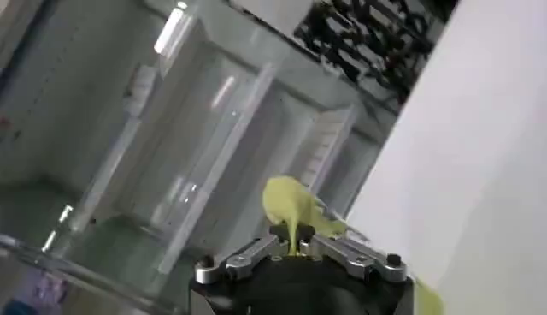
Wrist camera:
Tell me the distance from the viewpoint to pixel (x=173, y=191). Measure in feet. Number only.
4

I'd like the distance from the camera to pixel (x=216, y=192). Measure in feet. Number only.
5

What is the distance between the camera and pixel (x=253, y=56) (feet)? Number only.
4

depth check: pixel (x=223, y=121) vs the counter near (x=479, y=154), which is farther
pixel (x=223, y=121)

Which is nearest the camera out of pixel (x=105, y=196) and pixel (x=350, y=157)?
pixel (x=105, y=196)

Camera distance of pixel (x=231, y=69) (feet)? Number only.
5

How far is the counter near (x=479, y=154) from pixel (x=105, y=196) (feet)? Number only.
4

